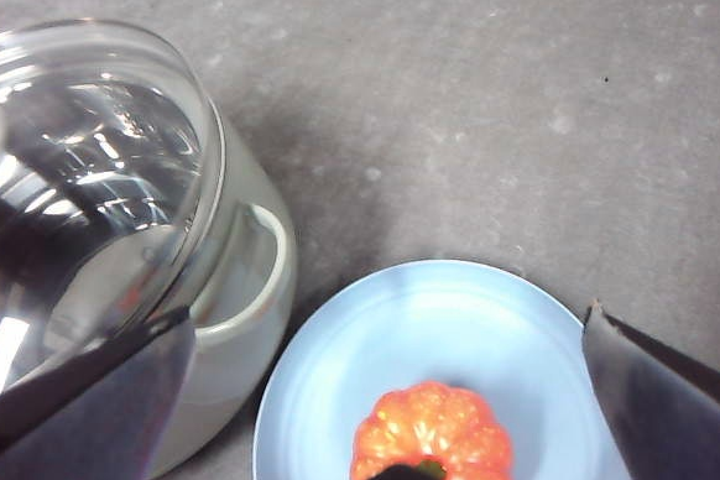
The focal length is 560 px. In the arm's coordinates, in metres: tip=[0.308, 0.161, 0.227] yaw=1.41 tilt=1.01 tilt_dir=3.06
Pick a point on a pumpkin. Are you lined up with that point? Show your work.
Pumpkin: pixel (433, 432)
Going straight down, the gripper lands at: (430, 466)
Offset right in the image ≈ 0.003 m
Offset up in the image ≈ 0.015 m
Image right, in the arm's axes = (cos(yaw), sin(yaw)) = (cos(1.41), sin(1.41)) = (0.160, 0.987)
Image up, in the arm's axes = (-sin(yaw), cos(yaw)) = (-0.987, 0.160)
Move = offset right × image right + offset up × image up = 0.003 × (0.160, 0.987) + 0.015 × (-0.987, 0.160) = (-0.014, 0.005) m
Goal = tip + move = (0.308, 0.161) + (-0.014, 0.005) = (0.294, 0.166) m
Distance to move = √((-0.014)² + 0.005²) = 0.015 m
Lined up (within 0.02 m)? 0.015 < 0.02, so yes
